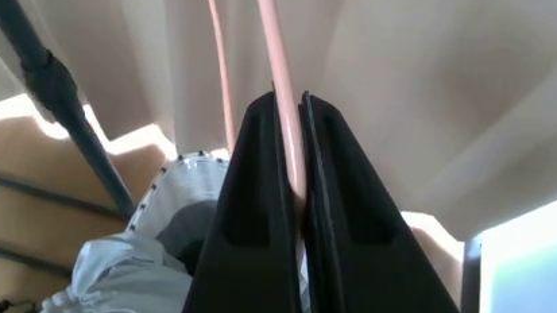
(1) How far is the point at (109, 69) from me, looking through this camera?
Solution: About 0.837 meters
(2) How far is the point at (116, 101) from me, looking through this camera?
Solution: About 0.948 meters
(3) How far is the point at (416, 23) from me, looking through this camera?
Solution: About 0.613 meters
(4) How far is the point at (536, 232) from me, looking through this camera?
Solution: About 0.826 meters
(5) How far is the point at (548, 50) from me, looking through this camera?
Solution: About 0.625 meters
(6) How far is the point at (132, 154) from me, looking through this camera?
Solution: About 1.074 meters
